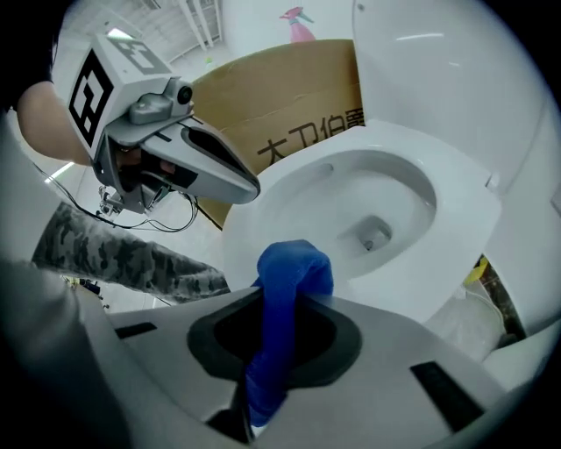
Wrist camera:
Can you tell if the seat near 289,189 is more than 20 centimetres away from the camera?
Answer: Yep
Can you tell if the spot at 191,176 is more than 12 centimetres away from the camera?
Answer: Nope
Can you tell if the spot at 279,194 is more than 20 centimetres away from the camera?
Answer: Yep
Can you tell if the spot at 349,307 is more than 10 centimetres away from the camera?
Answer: Nope
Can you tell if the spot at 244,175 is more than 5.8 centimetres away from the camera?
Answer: Yep
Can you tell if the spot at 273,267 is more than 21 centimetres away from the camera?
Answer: Nope
